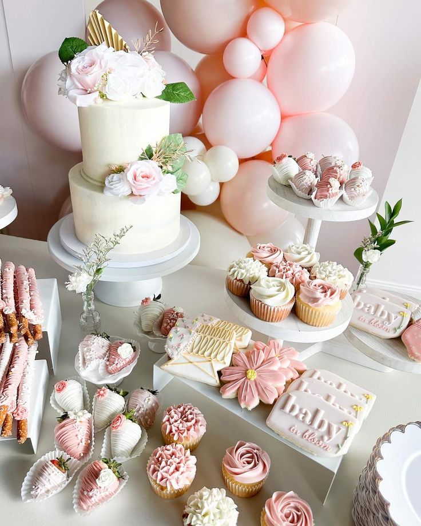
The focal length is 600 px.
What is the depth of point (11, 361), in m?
0.884
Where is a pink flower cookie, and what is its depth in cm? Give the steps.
Pixel: (253, 378)
Edges: (221, 393), (280, 365)
Span in the image = √((280 - 221)² + (393 - 365)²) = 65 px
Actual span ≈ 9.5 cm
Depth = focal length · actual span / span in the image = 600 · 9.5 / 65 = 87.7 cm
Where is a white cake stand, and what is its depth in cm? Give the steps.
Pixel: (129, 275)
Edges: (56, 262), (192, 259)
Span in the image = √((192 - 56)² + (262 - 259)²) = 136 px
Actual span ≈ 25.1 cm
Depth = focal length · actual span / span in the image = 600 · 25.1 / 136 = 110.7 cm
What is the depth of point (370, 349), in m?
0.976
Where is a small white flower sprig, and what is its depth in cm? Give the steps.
Pixel: (378, 236)
Edges: (357, 287), (400, 199)
Span in the image = √((400 - 357)² + (287 - 199)²) = 98 px
Actual span ≈ 17.3 cm
Depth = focal length · actual span / span in the image = 600 · 17.3 / 98 = 105.9 cm
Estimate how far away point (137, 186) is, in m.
0.974
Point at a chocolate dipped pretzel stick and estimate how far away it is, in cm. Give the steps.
Pixel: (35, 305)
Edges: (30, 267), (39, 339)
Span in the image = √((39 - 30)² + (339 - 267)²) = 73 px
Actual span ≈ 10.9 cm
Depth = focal length · actual span / span in the image = 600 · 10.9 / 73 = 89.6 cm
